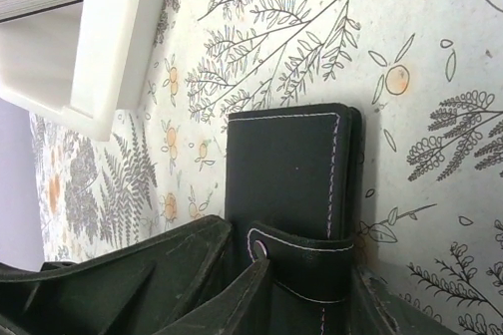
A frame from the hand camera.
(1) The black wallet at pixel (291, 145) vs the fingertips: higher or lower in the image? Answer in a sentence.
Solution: In the image, the black wallet at pixel (291, 145) appears higher than the fingertips.
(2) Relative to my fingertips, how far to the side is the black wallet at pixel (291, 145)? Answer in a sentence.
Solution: Relative to the jaws, the side-to-side position of the black wallet is 0.6 centimetres left.
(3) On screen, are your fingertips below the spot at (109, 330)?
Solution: No.
